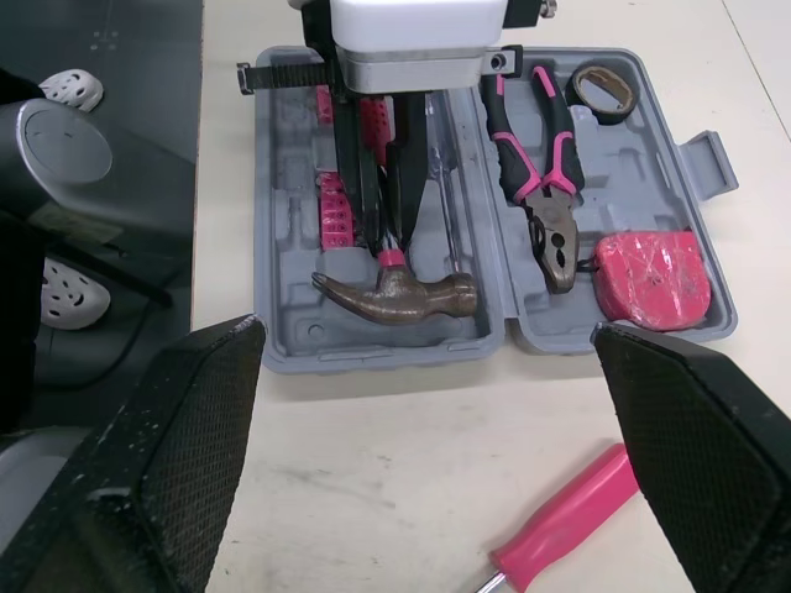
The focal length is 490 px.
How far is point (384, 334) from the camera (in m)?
0.239
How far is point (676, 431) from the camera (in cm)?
7.4
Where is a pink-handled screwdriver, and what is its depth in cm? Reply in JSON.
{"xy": [600, 491], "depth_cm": 21.7}
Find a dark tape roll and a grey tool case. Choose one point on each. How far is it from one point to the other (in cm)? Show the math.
Dark tape roll: pixel (597, 74), depth ≈ 31.6 cm
Grey tool case: pixel (647, 184), depth ≈ 28.8 cm
Offset in the image plane ≈ 8.1 cm
Depth offset = 31.6 - 28.8 = 2.8 cm
Total distance = √(offset in the image plane² + depth offset²) = √(8.1² + 2.8²) = 8.6 cm
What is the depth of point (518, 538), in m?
0.214
